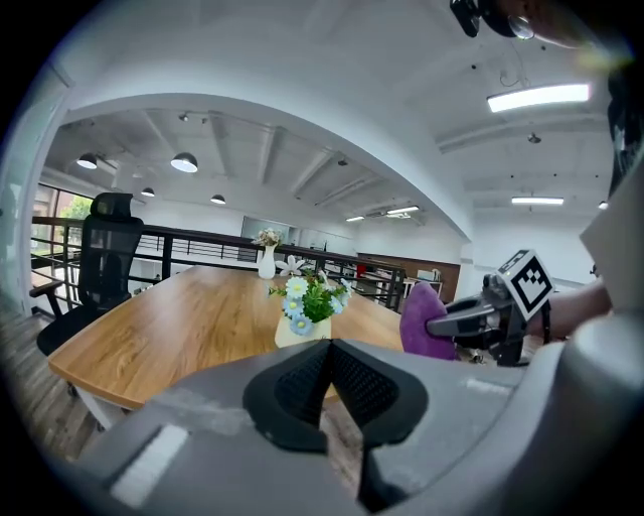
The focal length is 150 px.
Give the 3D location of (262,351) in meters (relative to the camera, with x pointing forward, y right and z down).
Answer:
(0.273, -0.128, 0.187)

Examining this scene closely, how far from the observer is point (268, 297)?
0.58m

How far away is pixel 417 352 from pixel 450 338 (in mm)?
59

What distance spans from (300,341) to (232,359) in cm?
13.3

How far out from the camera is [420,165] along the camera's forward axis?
1875 millimetres

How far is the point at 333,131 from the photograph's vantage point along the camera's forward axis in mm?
1189

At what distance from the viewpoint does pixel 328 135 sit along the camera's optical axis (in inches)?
48.42

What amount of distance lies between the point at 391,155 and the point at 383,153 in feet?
0.51

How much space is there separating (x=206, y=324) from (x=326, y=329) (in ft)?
0.97

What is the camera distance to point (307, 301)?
26.8 centimetres

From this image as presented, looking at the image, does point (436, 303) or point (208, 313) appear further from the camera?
point (208, 313)

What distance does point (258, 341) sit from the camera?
30.3cm

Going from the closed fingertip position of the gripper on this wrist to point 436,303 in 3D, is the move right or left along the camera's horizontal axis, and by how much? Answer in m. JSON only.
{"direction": "right", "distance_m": 0.173}

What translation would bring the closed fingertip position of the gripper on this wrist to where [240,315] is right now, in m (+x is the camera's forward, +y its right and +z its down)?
(0.283, -0.249, 0.108)

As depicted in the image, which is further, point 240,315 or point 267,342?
point 240,315

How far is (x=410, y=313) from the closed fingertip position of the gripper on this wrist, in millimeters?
184

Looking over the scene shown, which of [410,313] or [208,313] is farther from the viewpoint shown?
[208,313]

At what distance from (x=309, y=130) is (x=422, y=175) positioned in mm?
1771

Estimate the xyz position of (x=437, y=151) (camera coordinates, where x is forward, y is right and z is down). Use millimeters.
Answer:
(2096, 2117, -2044)

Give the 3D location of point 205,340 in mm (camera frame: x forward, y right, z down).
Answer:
(248, -248, 167)

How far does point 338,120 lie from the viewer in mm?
1208

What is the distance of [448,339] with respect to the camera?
0.19m

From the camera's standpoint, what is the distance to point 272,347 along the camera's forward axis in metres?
0.29

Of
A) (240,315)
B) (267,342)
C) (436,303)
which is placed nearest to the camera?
(436,303)

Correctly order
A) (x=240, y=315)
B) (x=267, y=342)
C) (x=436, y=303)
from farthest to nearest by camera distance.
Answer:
1. (x=240, y=315)
2. (x=267, y=342)
3. (x=436, y=303)

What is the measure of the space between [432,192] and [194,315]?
116.89 inches
